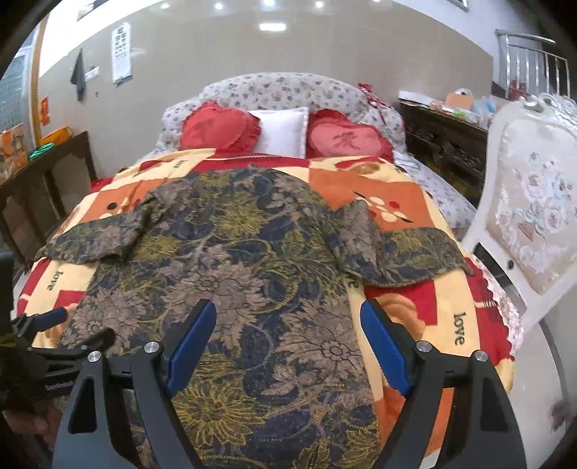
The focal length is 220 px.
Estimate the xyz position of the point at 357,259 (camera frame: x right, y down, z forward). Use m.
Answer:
(0.104, 0.025, 0.325)

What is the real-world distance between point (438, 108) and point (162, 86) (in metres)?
1.76

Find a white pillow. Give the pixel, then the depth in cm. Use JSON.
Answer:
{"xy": [284, 130], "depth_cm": 89.7}

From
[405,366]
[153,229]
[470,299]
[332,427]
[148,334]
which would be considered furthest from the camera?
[153,229]

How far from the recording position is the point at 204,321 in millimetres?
95

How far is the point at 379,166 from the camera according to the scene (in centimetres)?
61.2

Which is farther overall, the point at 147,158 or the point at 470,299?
the point at 147,158

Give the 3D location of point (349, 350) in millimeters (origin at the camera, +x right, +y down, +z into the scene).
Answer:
(72, 128, 234)

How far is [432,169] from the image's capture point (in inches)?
40.58

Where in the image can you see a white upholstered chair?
(530, 216)

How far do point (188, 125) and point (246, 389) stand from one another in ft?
3.62

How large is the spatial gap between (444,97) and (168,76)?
6.553 ft

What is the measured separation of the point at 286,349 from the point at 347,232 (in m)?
0.22

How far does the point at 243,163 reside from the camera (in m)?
0.56

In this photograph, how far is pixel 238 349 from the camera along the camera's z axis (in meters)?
0.23

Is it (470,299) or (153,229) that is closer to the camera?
(470,299)

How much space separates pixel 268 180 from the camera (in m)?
0.45

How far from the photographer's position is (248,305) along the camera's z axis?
10.95 inches

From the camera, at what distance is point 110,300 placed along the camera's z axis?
0.860ft
